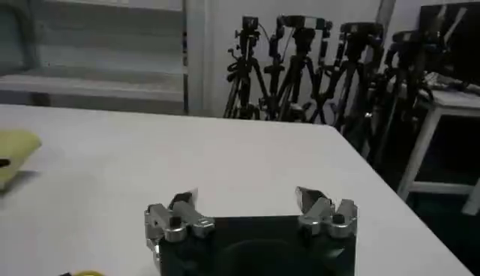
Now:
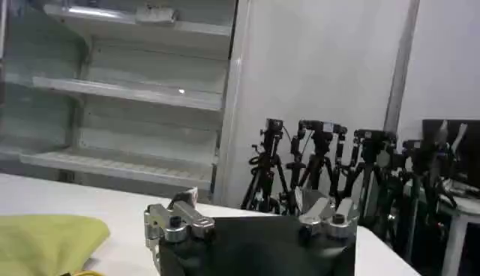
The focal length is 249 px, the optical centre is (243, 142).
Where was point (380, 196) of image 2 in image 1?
[360, 94]
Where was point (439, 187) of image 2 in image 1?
[420, 82]
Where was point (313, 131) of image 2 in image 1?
[293, 29]
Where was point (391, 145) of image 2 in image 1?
[376, 39]
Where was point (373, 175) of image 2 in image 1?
[356, 74]
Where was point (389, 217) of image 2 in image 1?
[367, 114]
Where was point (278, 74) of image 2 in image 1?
out of view
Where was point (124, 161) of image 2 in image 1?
[94, 79]
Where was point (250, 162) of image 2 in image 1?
[229, 69]
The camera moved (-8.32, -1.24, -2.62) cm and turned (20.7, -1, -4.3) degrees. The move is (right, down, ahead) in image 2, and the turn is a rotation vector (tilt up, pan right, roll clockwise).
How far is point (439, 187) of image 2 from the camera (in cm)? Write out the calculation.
In image 1: (420, 82)
Lens distortion: small
Corrected for the turn = (420, 82) rotated by (-20.7, 1, 4.3) degrees = (425, 187)
Shift in x = 425 - 439 = -14 px
Pixels from centre = 425 - 243 = 182 px
Depth = (focal length * move right - pixels from centre * move ahead) / shift = (249 * (-8.32) - 182 * (-2.62)) / (-14) = (-2071.68 - (-476.84)) / (-14) = -1594.84 / (-14) = 113.9 cm
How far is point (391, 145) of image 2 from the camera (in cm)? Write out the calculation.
In image 1: (376, 39)
Lens distortion: small
Corrected for the turn = (376, 39) rotated by (-20.7, 1, 4.3) degrees = (376, 143)
Shift in x = 376 - 391 = -15 px
Pixels from centre = 376 - 243 = 133 px
Depth = (focal length * move right - pixels from centre * move ahead) / shift = (249 * (-8.32) - 133 * (-2.62)) / (-15) = (-2071.68 - (-348.46)) / (-15) = -1723.22 / (-15) = 114.9 cm
